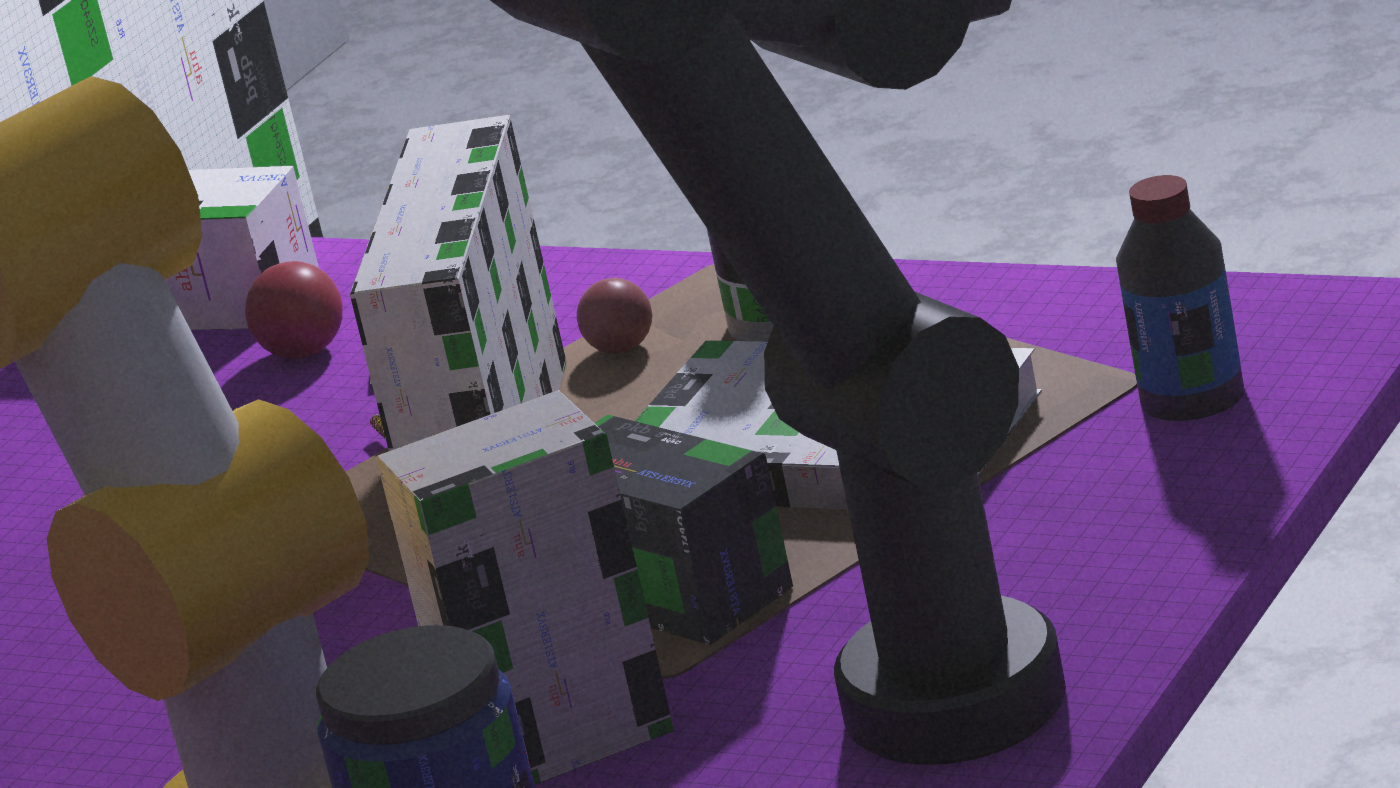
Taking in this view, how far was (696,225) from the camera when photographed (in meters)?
4.67

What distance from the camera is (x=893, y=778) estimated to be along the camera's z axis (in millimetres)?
2200

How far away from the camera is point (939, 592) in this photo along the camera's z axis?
7.164 ft

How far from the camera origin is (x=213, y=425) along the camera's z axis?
7.028ft

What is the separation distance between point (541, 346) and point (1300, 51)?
2291 mm

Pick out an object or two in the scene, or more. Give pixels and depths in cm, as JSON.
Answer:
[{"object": "bottle", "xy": [1177, 306], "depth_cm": 243.6}, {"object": "ball", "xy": [294, 310], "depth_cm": 271.6}]

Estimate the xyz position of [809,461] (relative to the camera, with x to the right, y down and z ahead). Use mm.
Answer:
(57, 35, 2447)

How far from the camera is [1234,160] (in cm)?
456.0

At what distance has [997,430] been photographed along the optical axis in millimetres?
2156

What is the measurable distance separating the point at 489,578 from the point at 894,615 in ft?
0.62

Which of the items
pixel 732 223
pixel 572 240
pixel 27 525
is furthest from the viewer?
pixel 572 240

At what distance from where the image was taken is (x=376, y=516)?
2545 millimetres

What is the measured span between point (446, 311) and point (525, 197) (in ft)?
0.67

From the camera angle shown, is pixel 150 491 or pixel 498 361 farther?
pixel 498 361

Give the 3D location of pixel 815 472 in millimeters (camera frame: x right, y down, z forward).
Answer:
(60, 41, 2443)

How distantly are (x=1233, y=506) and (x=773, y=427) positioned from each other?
0.855ft

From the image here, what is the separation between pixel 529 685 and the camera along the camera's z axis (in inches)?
88.10

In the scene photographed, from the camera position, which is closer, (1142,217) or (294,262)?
(1142,217)
